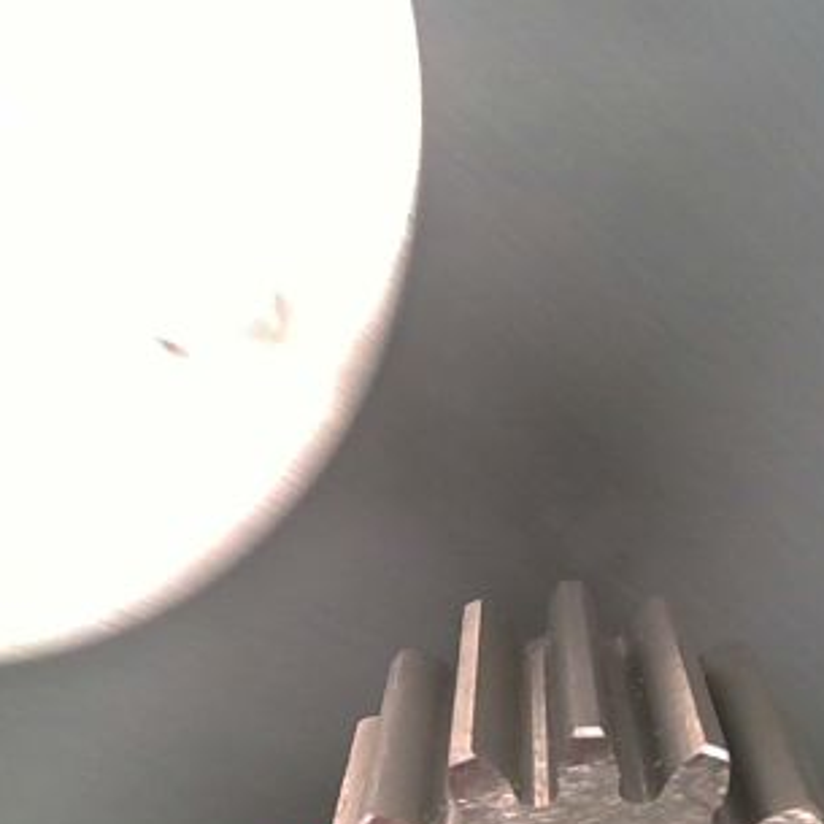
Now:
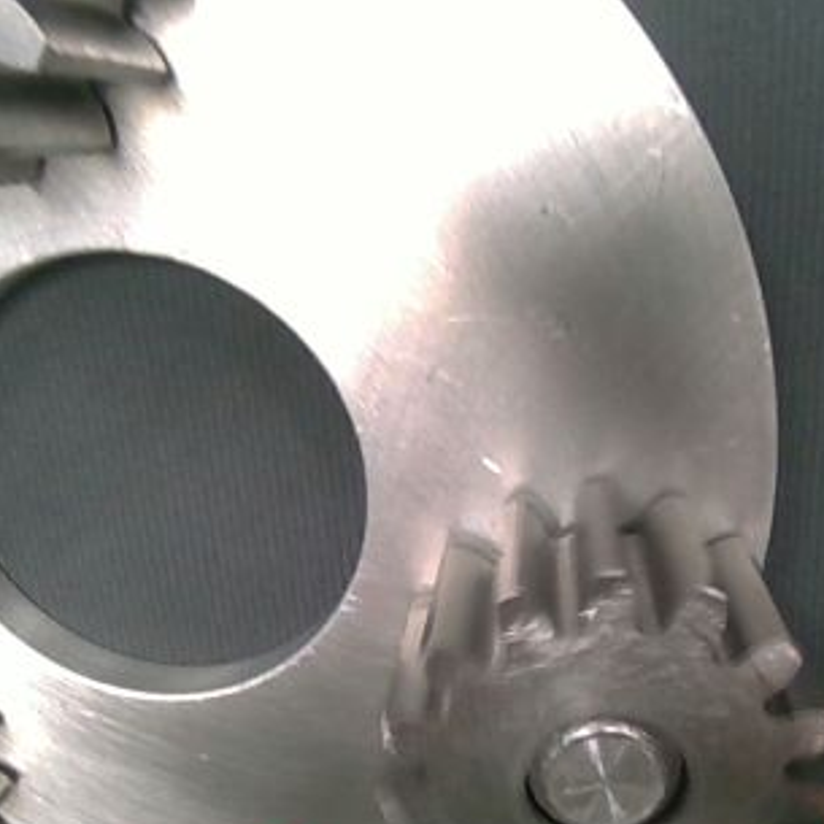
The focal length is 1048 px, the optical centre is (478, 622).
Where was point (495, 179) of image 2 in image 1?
out of view
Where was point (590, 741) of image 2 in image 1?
moved
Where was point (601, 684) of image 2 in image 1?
moved
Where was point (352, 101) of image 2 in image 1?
out of view
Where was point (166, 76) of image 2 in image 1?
out of view
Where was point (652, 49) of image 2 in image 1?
out of view
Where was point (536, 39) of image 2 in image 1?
out of view
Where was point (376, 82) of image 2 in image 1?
out of view
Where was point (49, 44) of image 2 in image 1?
out of view
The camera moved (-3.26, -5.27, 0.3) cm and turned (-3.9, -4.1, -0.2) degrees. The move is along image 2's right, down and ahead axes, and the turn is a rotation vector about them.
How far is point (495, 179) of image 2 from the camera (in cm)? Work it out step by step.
Match in image 1: out of view, so can't triangulate
Depth ~ 10.1 cm
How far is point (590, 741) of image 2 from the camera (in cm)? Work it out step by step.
Match in image 1: it moved, so can't triangulate
Depth ~ 9.0 cm
